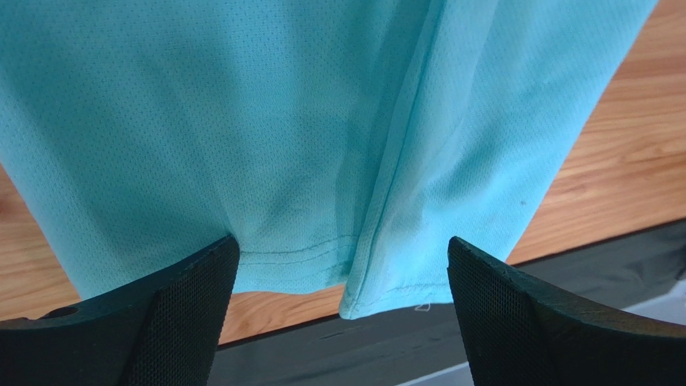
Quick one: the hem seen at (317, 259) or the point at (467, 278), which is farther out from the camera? The hem seen at (317, 259)
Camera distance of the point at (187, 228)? 5.3 in
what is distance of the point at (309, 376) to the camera 9.6 in
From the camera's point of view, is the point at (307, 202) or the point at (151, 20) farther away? The point at (307, 202)
